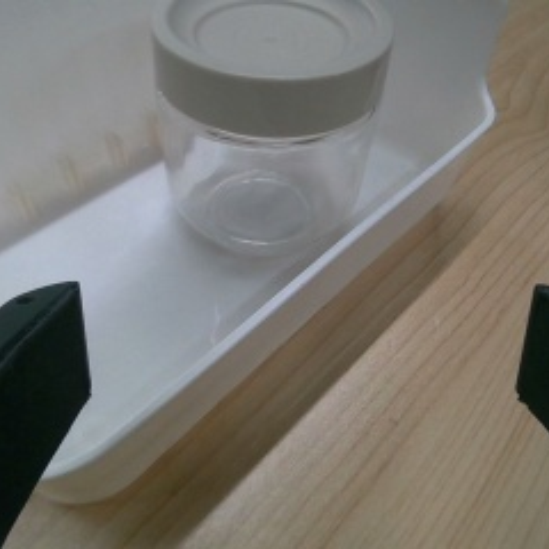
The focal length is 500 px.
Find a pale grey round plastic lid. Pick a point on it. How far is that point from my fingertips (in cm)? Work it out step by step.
Where the fingertips would meet: at (303, 307), depth ≈ 11.4 cm
Pale grey round plastic lid: at (273, 65), depth ≈ 14.7 cm
Ahead = object depth − fingertip depth = 14.7 − 11.4 = 3.3 cm
Right of the fingertips ≈ -0.6 cm
Down from the fingertips ≈ -7.0 cm
Straight-line distance = √(ahead² + right² + down²) = √(3.3² + (-0.6)² + (-7.0)²) = 7.8 cm
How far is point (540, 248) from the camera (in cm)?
22.6
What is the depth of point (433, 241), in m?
0.23
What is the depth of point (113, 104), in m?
0.22
